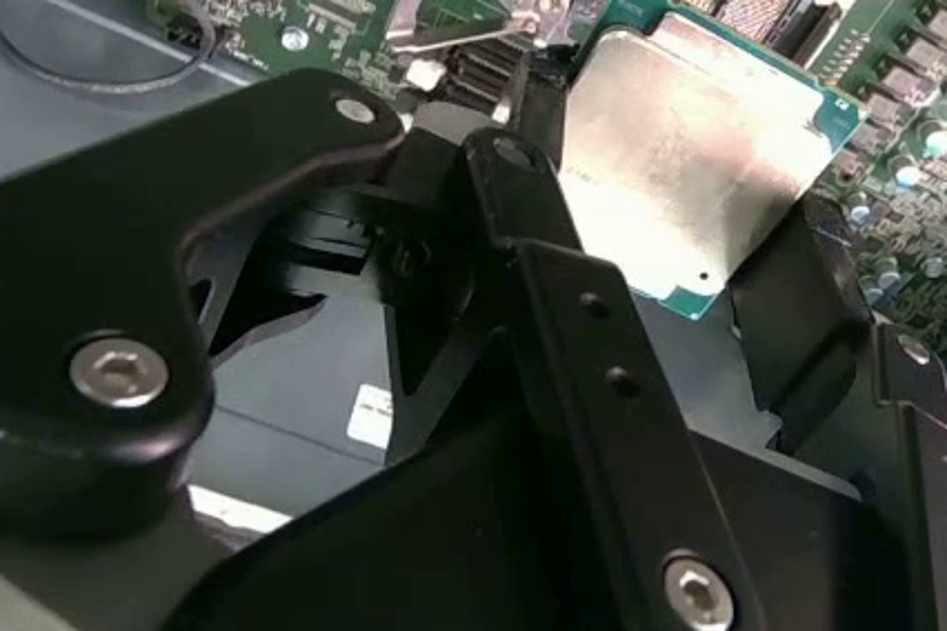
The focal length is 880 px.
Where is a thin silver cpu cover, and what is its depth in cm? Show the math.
Location: (694, 134)
Edge pixels: (580, 74), (777, 222)
Span in the image = sqrt((777 - 580)**2 + (222 - 74)**2) = 246 px
Real span ~ 4.3 cm
Depth = focal length * real span / span in the image = 880 * 4.3 / 246 = 15.4 cm
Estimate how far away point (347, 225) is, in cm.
10.5
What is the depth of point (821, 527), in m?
0.09
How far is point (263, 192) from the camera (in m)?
0.09
